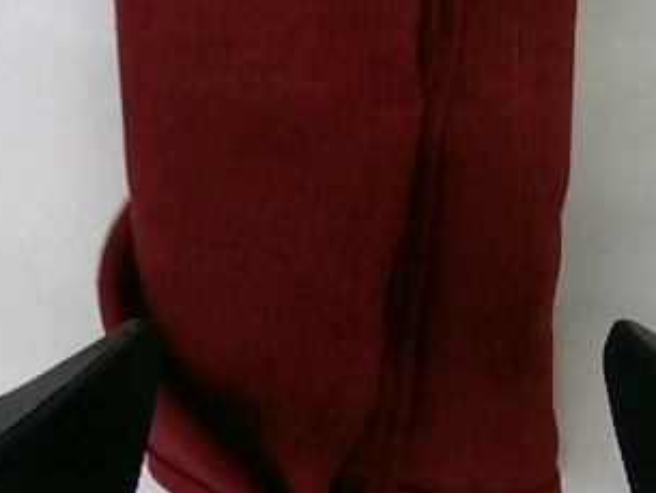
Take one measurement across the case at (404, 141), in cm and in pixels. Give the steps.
True size ≈ 9.1 cm
Edge pixels: (125, 138), (570, 143)
Apparent size = √((570 − 125)² + (143 − 138)²) = 445 px
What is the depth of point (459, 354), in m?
0.173
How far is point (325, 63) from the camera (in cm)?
15.7
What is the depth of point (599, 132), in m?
0.168
